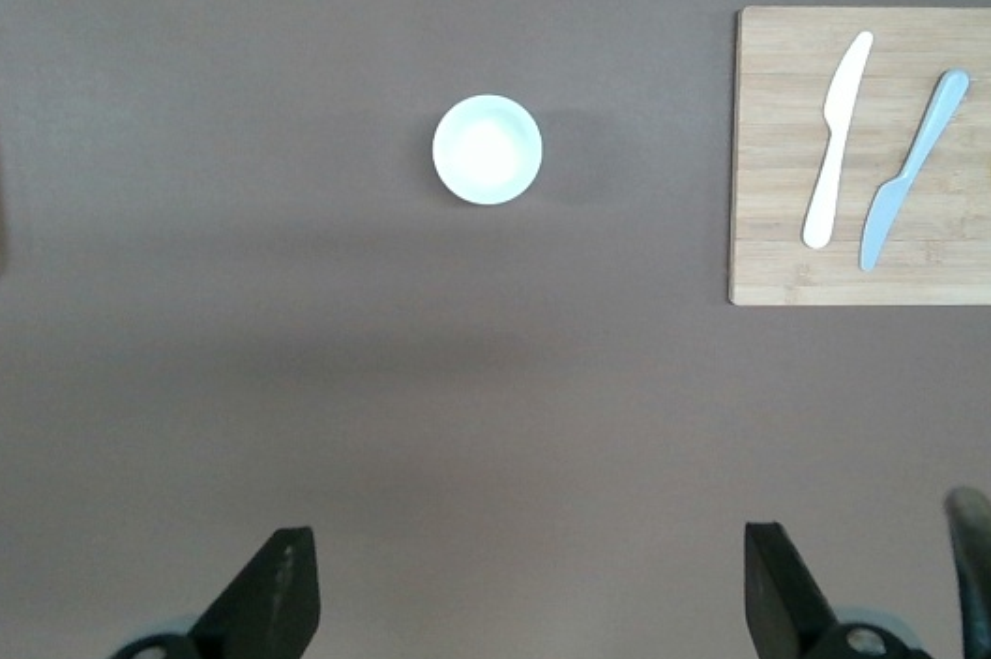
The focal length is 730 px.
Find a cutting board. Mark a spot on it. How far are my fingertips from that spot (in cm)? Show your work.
Where the fingertips would meet: pixel (529, 534), depth ≈ 16.4 cm
Cutting board: pixel (961, 248), depth ≈ 59.3 cm
Ahead = object depth − fingertip depth = 59.3 − 16.4 = 42.9 cm
Right of the fingertips ≈ 32.7 cm
Down from the fingertips ≈ -7.8 cm
Distance = √(ahead² + right² + down²) = √(42.9² + 32.7² + (-7.8)²) = 54.5 cm
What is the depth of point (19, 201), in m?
0.59
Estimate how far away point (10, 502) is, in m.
0.62
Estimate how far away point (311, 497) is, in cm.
62.6
